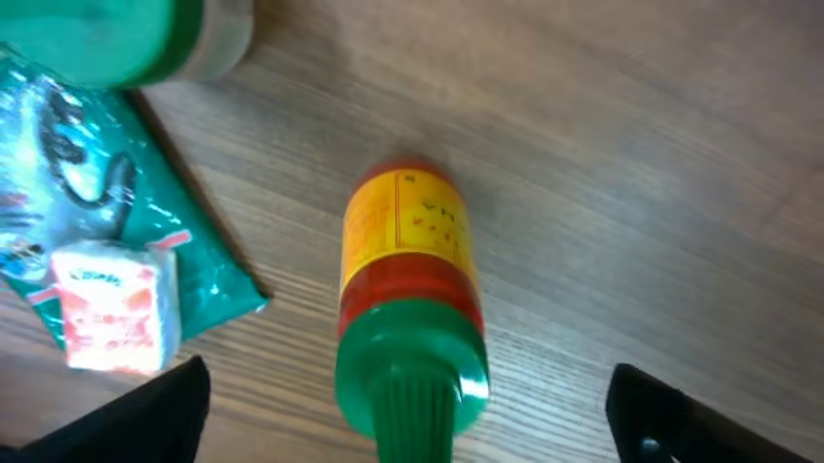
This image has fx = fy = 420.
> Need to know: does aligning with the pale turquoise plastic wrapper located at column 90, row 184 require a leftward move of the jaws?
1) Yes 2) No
1
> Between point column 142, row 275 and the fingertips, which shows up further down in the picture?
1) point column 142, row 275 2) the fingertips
2
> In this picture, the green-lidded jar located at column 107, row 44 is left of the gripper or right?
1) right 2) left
2
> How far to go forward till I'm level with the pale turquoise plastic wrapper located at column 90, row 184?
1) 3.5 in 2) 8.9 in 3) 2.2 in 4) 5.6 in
4
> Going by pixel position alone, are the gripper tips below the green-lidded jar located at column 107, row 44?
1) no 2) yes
2
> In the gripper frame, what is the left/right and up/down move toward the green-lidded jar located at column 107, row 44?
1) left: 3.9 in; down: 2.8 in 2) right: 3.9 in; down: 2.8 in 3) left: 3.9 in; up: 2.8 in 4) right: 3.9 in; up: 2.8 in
3
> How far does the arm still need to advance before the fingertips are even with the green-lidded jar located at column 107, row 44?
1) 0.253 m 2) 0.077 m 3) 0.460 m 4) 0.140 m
2
